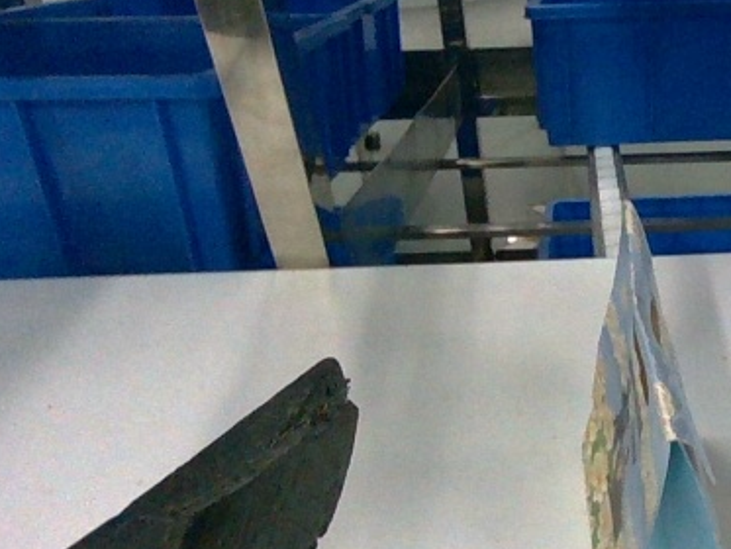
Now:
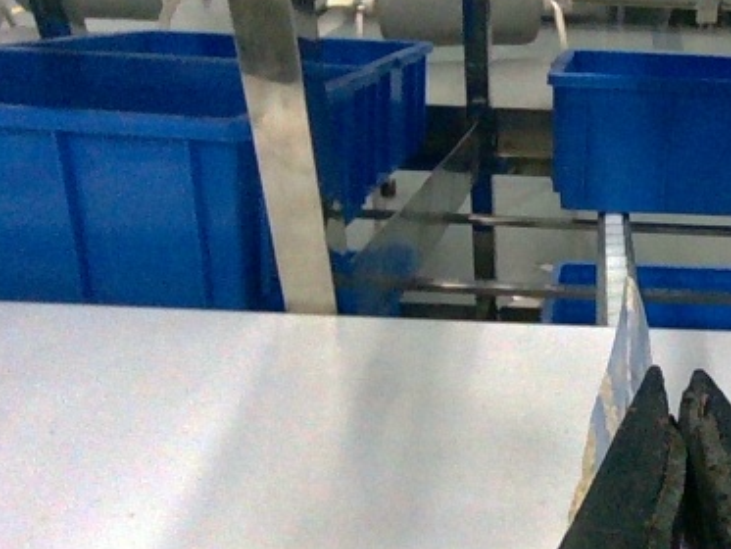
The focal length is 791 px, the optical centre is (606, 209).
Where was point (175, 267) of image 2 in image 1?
[158, 233]
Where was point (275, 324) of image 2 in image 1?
[267, 281]
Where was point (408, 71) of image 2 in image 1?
[380, 16]
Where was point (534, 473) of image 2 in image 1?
[543, 408]
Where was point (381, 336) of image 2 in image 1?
[376, 285]
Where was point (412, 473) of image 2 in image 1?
[420, 418]
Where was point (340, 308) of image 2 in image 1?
[332, 262]
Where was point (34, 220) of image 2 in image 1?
[6, 196]
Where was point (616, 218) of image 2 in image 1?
[606, 151]
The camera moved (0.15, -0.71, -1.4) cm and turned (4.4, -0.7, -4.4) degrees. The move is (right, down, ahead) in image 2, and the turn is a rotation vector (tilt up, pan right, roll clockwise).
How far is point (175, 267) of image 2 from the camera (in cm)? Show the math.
In image 1: (158, 233)
Lens distortion: small
With the camera's turn undone = (158, 233) rotated by (-4.4, 0.7, 4.4) degrees = (166, 260)
Shift in x = 166 − 175 = -9 px, too small to triangulate
Estimated depth ≈ 61.5 cm
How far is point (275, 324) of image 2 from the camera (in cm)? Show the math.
In image 1: (267, 281)
Lens distortion: small
With the camera's turn undone = (267, 281) rotated by (-4.4, 0.7, 4.4) degrees = (269, 316)
Shift in y = 316 − 324 = -8 px, too small to triangulate
Estimated depth ≈ 54.1 cm
